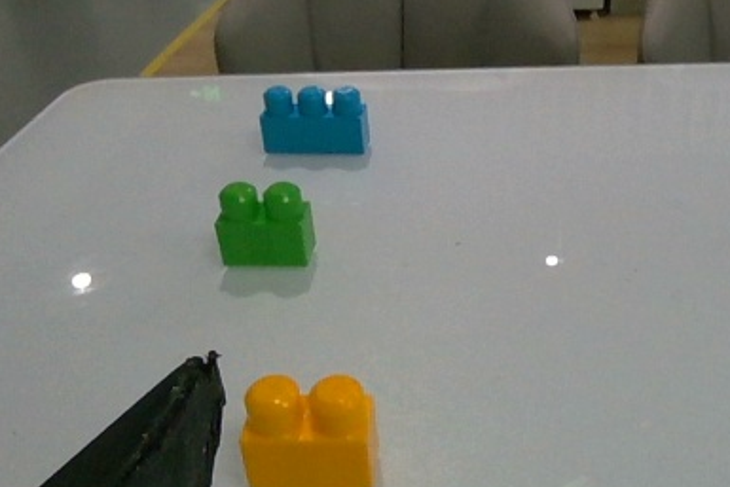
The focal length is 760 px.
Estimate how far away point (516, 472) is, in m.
0.39
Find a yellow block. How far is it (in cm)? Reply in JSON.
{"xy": [310, 432], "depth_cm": 36.5}
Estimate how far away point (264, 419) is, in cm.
36.1
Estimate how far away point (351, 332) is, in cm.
48.6
